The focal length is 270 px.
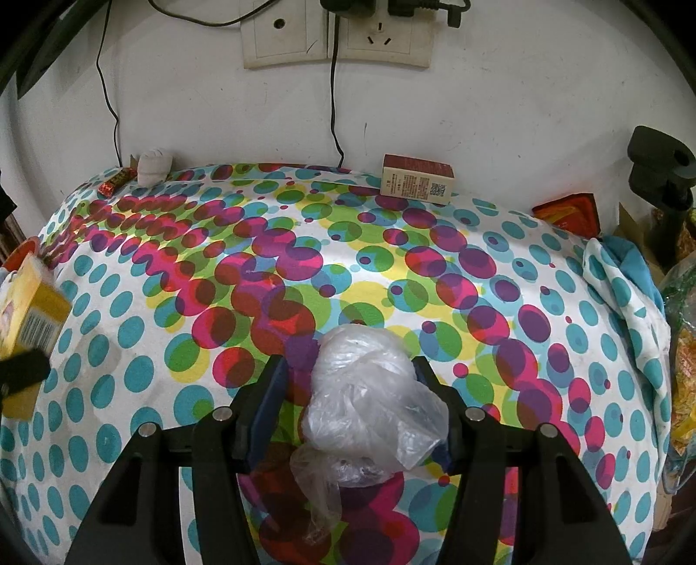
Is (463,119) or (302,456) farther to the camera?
(463,119)

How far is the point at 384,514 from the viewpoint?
8.7 centimetres

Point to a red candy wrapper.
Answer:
[113,181]

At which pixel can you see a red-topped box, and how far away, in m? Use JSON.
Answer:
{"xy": [415, 179], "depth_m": 0.213}

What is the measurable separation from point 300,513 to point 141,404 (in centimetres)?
10.7

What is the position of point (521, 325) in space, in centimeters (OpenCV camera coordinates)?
(11.3, 2.1, 14.6)

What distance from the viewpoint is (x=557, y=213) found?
0.690 ft

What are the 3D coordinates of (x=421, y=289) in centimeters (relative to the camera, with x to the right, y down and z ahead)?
(4.7, -0.3, 16.5)

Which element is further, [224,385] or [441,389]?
[224,385]

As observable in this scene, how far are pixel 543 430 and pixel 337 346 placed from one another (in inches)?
3.42

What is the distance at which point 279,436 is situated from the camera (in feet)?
0.363

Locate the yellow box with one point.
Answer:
(28, 304)

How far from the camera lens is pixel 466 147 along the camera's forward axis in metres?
0.209

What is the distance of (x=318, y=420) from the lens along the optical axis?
0.282 ft

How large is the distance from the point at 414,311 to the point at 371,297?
2.7 cm

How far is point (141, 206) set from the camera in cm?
24.5

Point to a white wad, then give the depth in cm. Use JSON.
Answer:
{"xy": [155, 165], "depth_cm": 25.6}

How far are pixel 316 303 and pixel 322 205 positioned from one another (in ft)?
0.339

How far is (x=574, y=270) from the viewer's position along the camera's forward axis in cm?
17.9

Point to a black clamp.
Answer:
(658,173)

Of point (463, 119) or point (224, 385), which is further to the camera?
point (463, 119)

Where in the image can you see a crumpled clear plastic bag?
[370, 404]

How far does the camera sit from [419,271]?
174 mm
